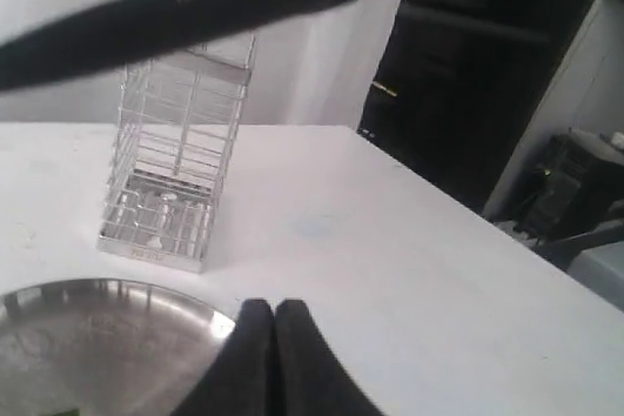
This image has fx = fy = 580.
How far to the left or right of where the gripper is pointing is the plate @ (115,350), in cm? 11.2 to the left
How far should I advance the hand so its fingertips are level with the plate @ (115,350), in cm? 25.7
